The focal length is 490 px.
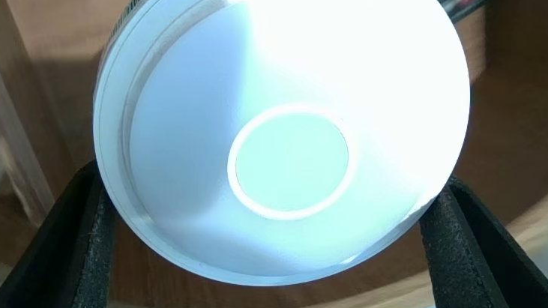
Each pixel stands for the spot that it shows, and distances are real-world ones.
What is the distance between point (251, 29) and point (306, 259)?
0.053 metres

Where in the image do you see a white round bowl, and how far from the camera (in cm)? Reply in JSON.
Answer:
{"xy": [281, 101], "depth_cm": 9.3}

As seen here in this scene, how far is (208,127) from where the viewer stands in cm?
9.4

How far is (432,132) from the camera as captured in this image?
0.343ft

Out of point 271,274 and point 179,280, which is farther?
point 179,280

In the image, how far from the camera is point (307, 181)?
0.102m

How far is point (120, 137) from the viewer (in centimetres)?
9.5

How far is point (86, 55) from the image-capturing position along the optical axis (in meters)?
0.247

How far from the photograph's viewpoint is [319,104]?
95mm

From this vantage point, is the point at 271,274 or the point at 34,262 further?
the point at 271,274

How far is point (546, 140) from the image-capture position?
0.770ft

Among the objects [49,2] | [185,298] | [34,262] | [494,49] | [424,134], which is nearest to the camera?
[34,262]

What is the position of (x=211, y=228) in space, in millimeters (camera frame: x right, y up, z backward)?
(-14, -16, -105)

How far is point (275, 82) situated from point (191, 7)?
2.0cm

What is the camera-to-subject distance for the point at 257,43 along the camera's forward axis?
0.089 metres

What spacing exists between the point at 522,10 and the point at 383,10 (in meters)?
0.205

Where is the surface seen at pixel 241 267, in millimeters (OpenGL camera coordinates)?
(-8, -26, -110)

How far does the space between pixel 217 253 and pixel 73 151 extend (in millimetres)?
169
